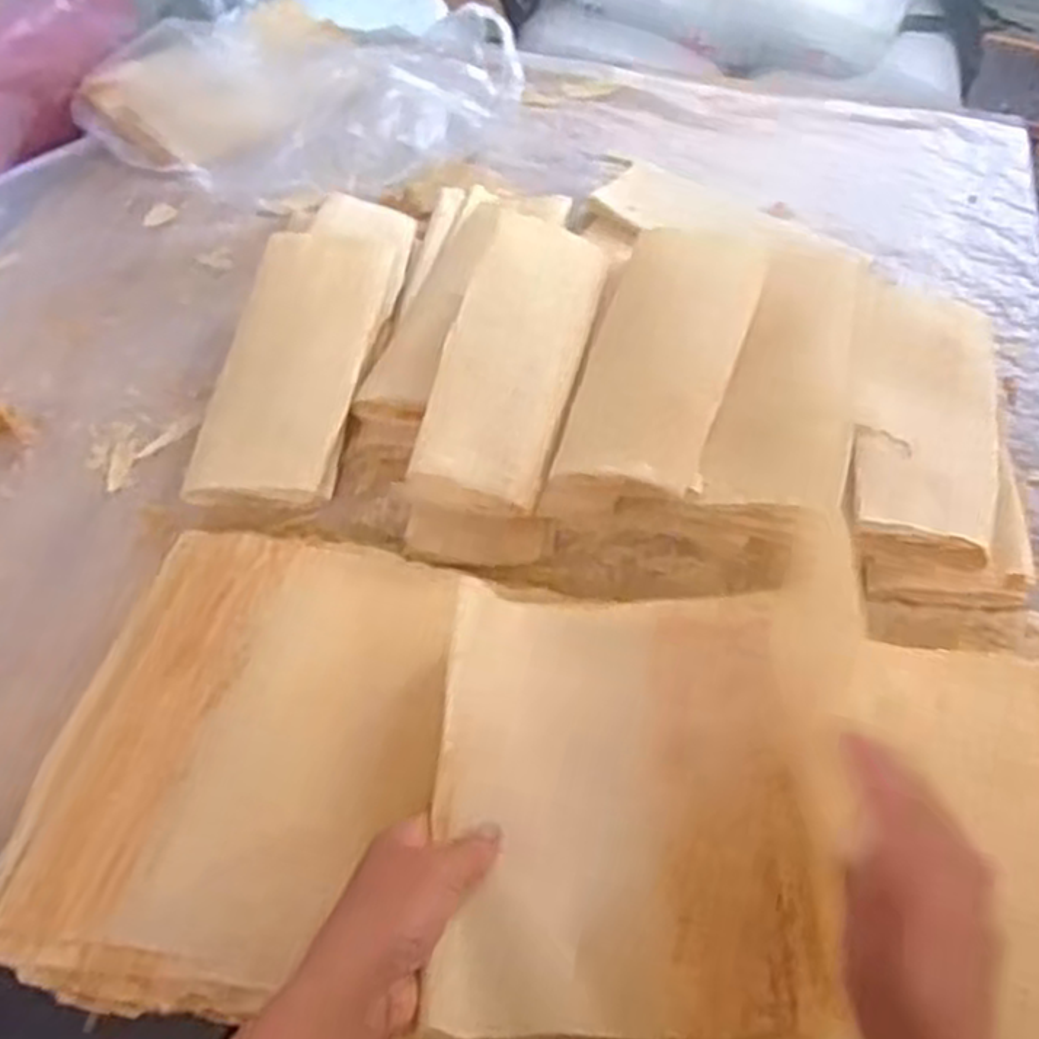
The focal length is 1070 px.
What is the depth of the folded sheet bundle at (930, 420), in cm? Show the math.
Endpoints: (896, 281), (953, 601)
Real span ≈ 26.1 cm
Span in pixels = sqrt((953 - 896)^2 + (601 - 281)^2) = 325 px
Distance = focal length * real span / span in pixels = 1070 * 26.1 / 325 = 85.9 cm
